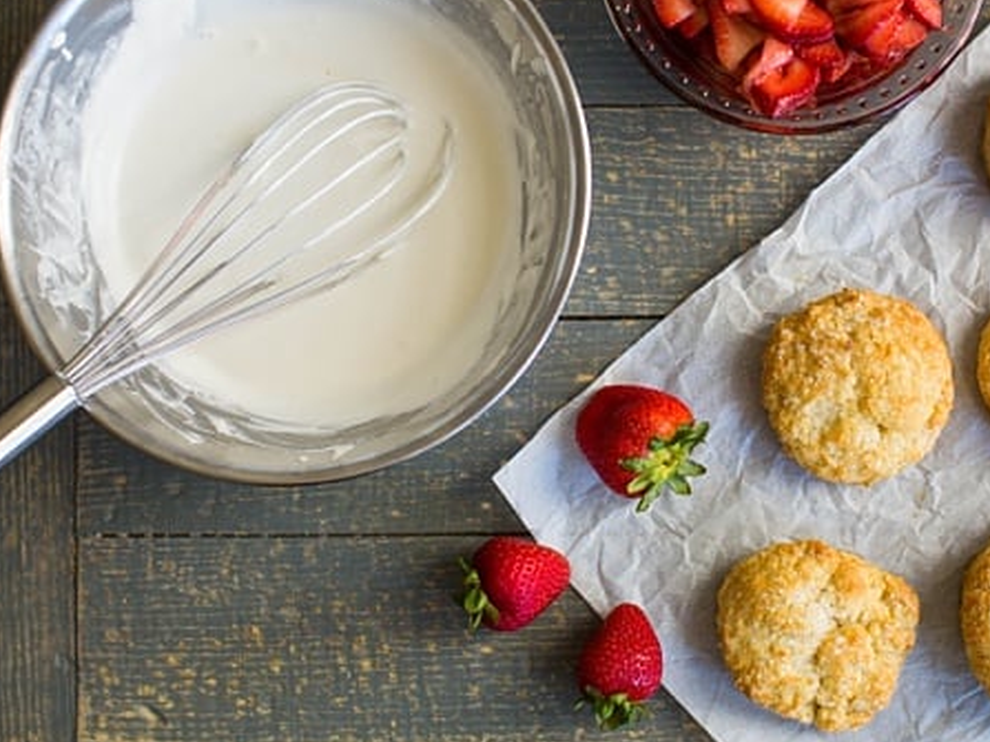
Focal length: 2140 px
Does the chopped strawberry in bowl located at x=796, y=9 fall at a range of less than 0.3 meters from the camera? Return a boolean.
False

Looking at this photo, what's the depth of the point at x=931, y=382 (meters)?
0.756 meters.

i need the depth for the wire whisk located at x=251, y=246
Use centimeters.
74.3 centimeters.

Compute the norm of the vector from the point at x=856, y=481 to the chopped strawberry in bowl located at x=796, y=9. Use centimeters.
16.8 centimeters.

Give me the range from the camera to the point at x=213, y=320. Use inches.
29.3 inches.

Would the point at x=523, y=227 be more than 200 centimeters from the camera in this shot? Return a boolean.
False

